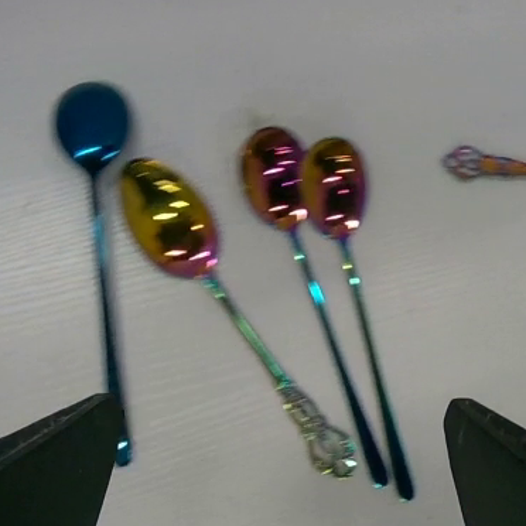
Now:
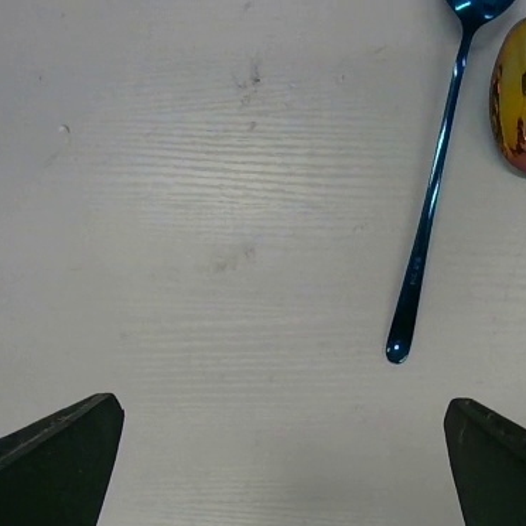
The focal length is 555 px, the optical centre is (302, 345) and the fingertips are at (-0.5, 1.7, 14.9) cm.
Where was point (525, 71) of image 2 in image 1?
[145, 202]
